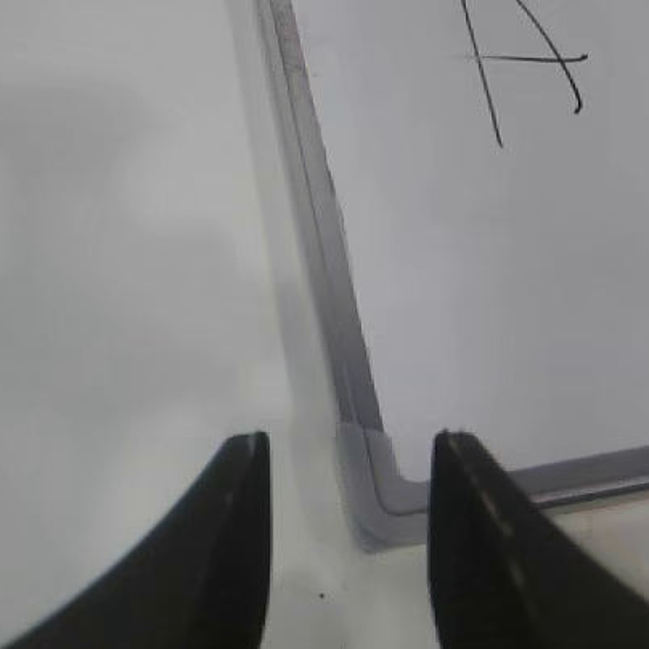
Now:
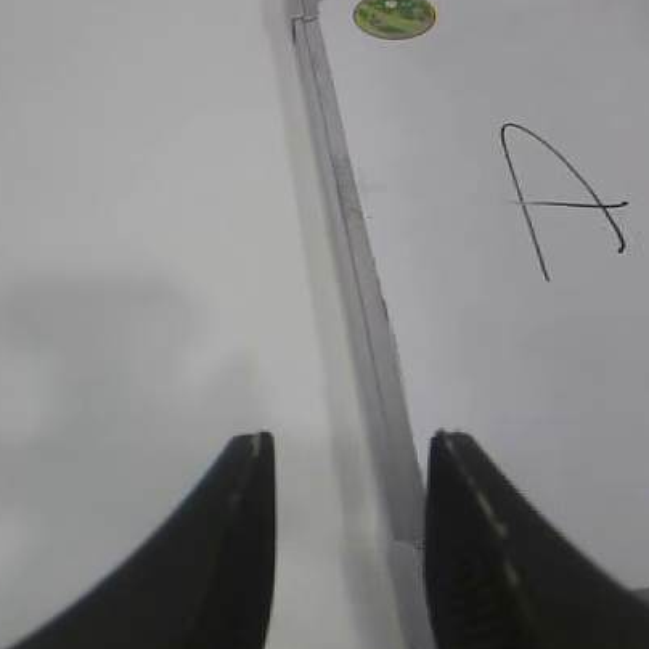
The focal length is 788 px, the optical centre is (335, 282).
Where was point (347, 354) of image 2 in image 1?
[292, 228]
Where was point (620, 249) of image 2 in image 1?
[577, 109]
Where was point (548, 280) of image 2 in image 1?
[501, 145]
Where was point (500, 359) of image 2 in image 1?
[448, 232]
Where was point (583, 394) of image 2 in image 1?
[531, 267]
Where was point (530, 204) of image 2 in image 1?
[486, 59]
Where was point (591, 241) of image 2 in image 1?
[547, 100]
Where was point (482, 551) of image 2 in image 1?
on the gripper
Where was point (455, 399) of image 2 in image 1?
[402, 275]
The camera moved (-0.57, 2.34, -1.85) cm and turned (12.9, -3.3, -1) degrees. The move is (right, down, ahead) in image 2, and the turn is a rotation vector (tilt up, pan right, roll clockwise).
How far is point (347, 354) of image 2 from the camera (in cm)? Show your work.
In image 1: (292, 228)
Lens distortion: small
Corrected for the turn = (292, 228) rotated by (-12.9, 3.3, 1) degrees = (337, 406)
Parallax in y = 406 - 354 = 52 px
Pixels from centre = 406 - 282 = 124 px
Depth = (focal length · move down - pixels from centre · move ahead) / parallax = (788 · 2.34 - 124 · (-1.85)) / 52 = (1843.92 - (-229.4)) / 52 = 2073.32 / 52 = 39.9 cm
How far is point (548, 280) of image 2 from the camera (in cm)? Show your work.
In image 1: (501, 145)
Lens distortion: small
Corrected for the turn = (501, 145) rotated by (-12.9, 3.3, 1) degrees = (548, 327)
Parallax in y = 327 - 280 = 47 px
Pixels from centre = 327 - 282 = 45 px
Depth = (focal length · move down - pixels from centre · move ahead) / parallax = (788 · 2.34 - 45 · (-1.85)) / 47 = (1843.92 - (-83.25)) / 47 = 1927.17 / 47 = 41.0 cm
